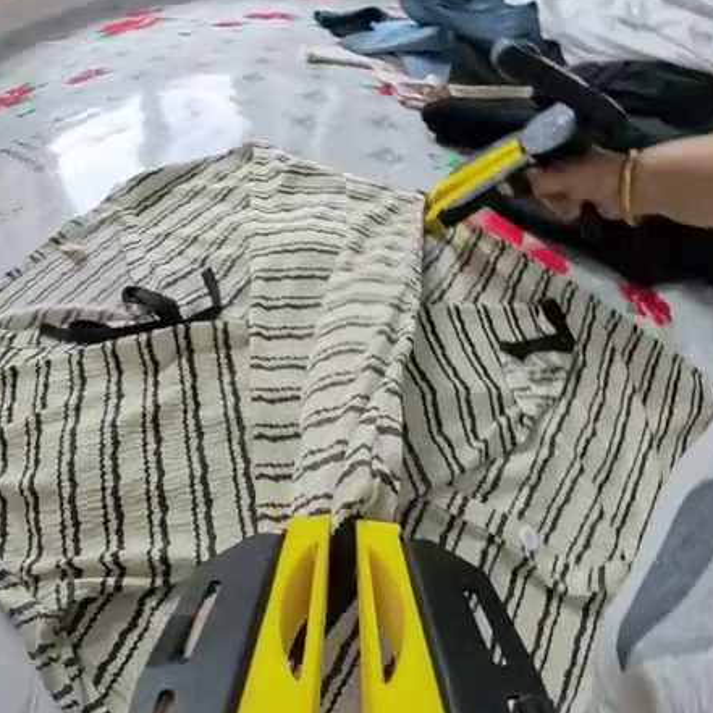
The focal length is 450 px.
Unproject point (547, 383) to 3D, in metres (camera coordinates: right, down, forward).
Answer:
(0.165, 0.016, 0.381)

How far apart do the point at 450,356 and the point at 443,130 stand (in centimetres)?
46.2

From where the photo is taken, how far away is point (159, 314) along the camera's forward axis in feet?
1.181

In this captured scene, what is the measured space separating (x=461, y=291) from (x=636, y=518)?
10.21 inches

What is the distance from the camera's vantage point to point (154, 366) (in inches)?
13.11

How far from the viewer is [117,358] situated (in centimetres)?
33.0

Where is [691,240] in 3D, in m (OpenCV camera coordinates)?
(0.456, -0.201, 0.554)

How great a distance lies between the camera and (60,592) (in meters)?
0.206

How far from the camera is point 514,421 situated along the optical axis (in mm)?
349

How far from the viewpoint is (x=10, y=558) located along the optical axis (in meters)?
0.227

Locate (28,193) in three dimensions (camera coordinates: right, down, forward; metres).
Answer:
(-0.420, -0.255, 0.520)

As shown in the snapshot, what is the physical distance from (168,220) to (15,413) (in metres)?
0.262

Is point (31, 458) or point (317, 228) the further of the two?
point (317, 228)

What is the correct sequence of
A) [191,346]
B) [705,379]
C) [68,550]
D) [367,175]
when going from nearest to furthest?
1. [68,550]
2. [191,346]
3. [705,379]
4. [367,175]

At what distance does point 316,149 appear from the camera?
24.35 inches

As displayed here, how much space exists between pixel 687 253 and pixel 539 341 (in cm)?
37.6

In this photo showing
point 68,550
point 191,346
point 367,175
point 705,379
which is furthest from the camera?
point 367,175

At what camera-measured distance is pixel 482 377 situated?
0.380 metres

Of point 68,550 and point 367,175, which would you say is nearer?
point 68,550

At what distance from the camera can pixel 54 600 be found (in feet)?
0.657

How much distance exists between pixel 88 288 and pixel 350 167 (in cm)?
35.4

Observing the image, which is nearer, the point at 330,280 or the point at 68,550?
the point at 68,550

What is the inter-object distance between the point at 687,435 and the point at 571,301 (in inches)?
7.20
